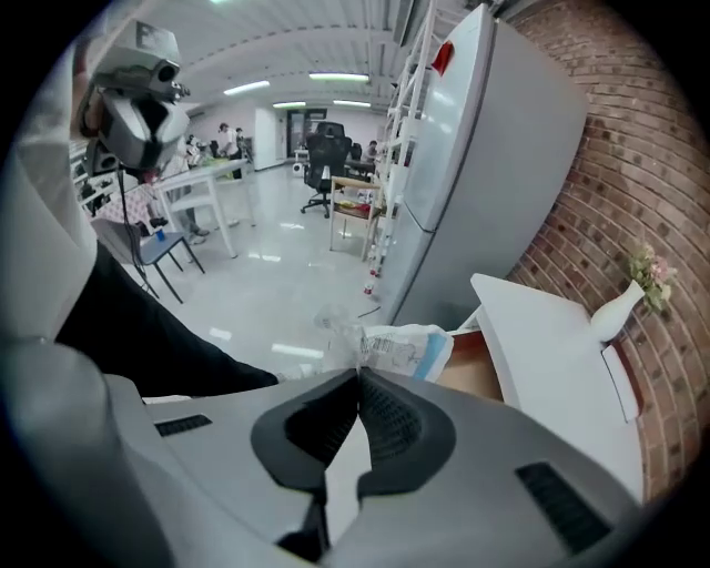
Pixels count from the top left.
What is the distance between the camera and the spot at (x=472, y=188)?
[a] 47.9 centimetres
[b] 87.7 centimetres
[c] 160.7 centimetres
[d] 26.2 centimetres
[a]

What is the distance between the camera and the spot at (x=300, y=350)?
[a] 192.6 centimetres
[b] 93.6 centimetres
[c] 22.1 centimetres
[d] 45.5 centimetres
[b]

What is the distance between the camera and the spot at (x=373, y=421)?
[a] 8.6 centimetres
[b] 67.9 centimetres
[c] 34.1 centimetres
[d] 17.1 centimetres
[a]

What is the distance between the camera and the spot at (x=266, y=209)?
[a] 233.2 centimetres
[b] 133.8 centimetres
[a]

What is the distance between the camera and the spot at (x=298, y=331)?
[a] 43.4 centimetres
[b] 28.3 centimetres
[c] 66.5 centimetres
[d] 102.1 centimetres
[d]

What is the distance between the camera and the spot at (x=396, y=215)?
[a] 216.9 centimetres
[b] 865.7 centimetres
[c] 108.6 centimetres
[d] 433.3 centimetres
[c]

